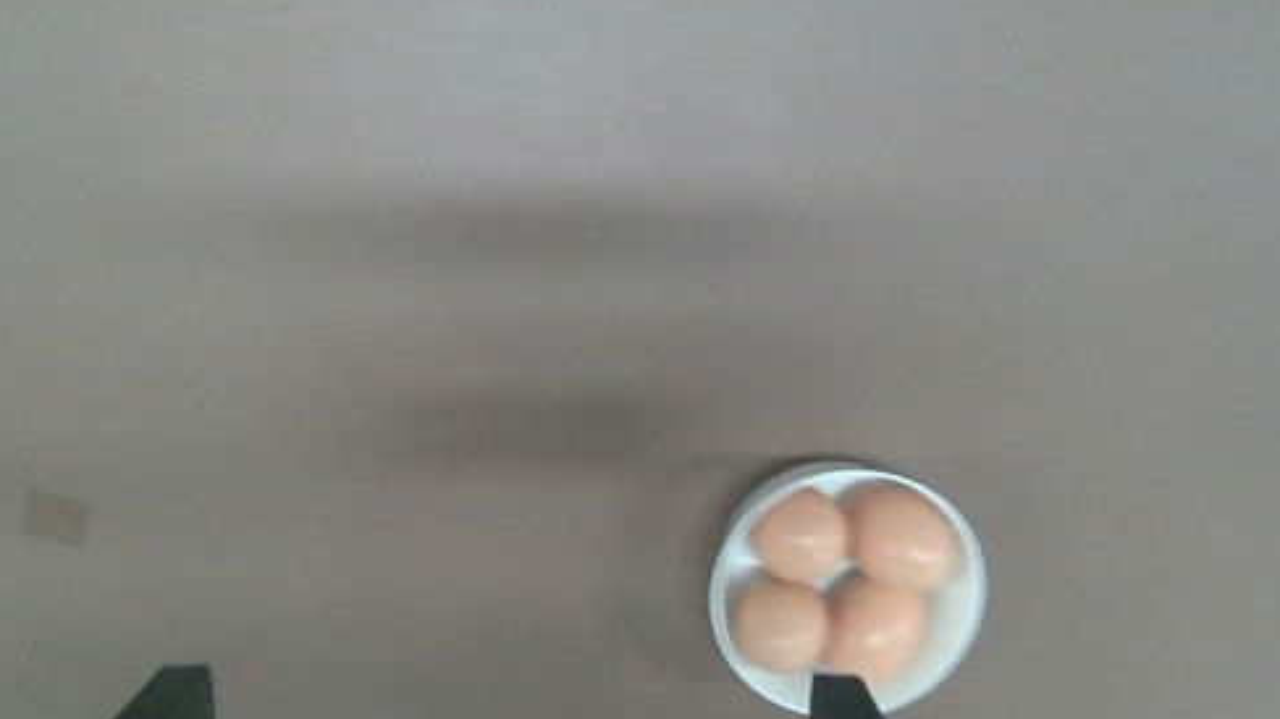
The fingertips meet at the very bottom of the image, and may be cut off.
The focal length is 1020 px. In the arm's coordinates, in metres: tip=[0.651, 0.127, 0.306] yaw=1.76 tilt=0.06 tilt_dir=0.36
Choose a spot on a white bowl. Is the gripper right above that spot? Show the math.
White bowl: at (963, 602)
Spot straight below the gripper: (551, 342)
Offset right in the picture: about 0.184 m
Offset up in the picture: about -0.116 m
Picture right, in the arm's axes = (cos(yaw), sin(yaw)) = (cos(1.76), sin(1.76)) = (-0.188, 0.982)
Picture up, in the arm's axes = (-sin(yaw), cos(yaw)) = (-0.982, -0.188)
Move = offset right * picture right + offset up * picture up = 0.184 * (-0.188, 0.982) + (-0.116) * (-0.982, -0.188) = (0.079, 0.202) m
New position = tip + move = (0.651, 0.127) + (0.079, 0.202) = (0.730, 0.329) m
Length of the move = sqrt(0.079^2 + 0.202^2) = 0.217 m
Lined up (within 0.02 m)? 0.217 >= 0.02, so no
